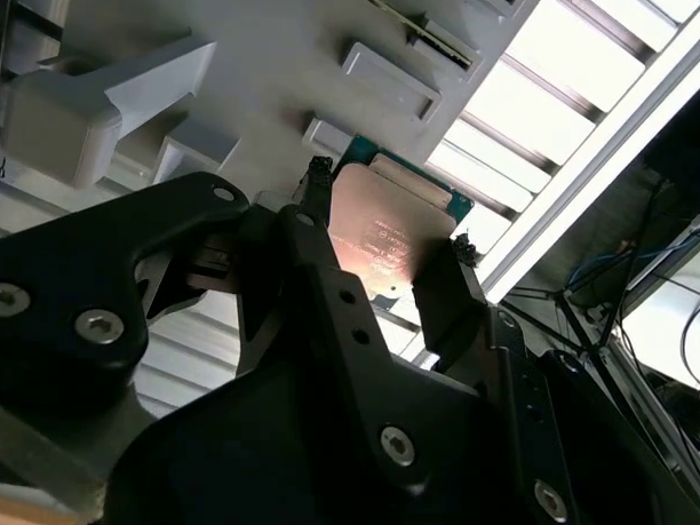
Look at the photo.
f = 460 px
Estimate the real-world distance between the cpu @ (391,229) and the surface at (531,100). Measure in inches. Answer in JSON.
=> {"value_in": 7.1}
